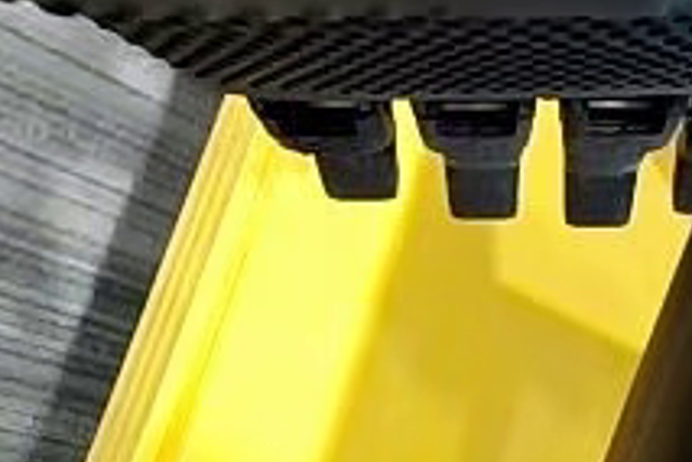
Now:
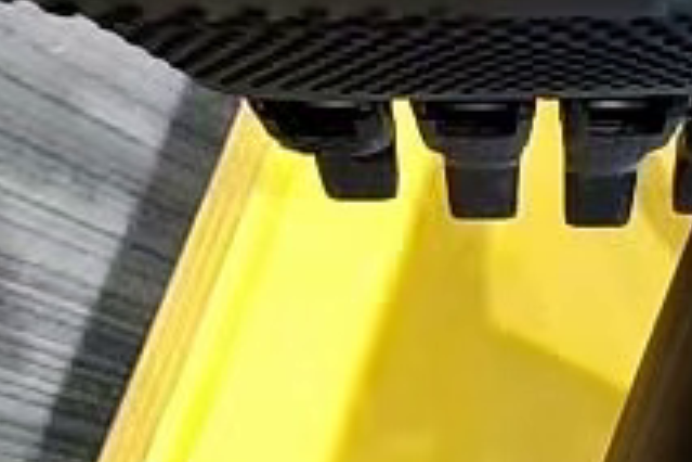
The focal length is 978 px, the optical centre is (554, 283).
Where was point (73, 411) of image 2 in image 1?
[83, 370]
